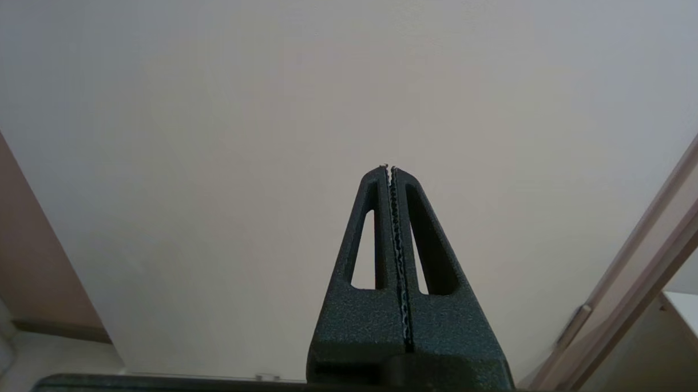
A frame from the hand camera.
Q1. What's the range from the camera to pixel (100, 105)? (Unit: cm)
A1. It's 46.8 centimetres away.

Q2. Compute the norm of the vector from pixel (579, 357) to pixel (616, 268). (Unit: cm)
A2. About 23.0 centimetres, straight-line.

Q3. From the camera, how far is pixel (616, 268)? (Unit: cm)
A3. Looks like 55.9 centimetres.

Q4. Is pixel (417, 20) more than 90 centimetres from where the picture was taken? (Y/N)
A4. N.

